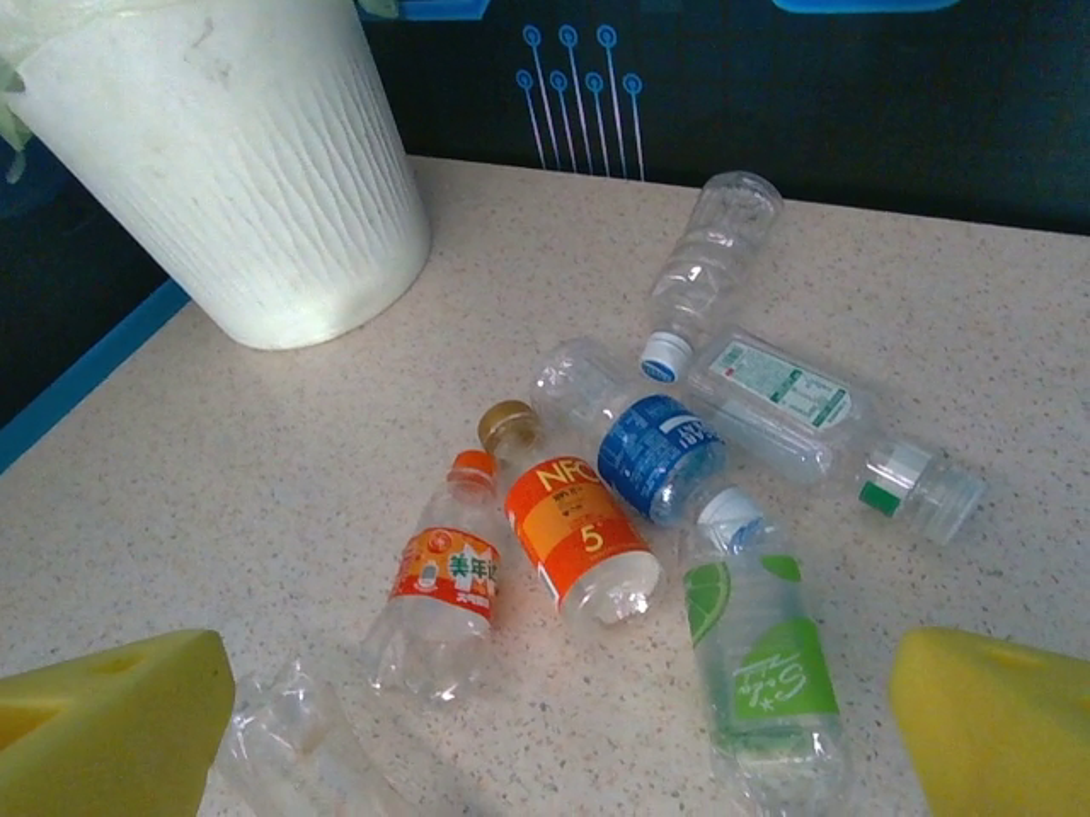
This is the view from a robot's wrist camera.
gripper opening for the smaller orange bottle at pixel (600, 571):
5.3cm
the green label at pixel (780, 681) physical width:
3.8cm
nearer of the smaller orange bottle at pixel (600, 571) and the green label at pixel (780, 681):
The green label
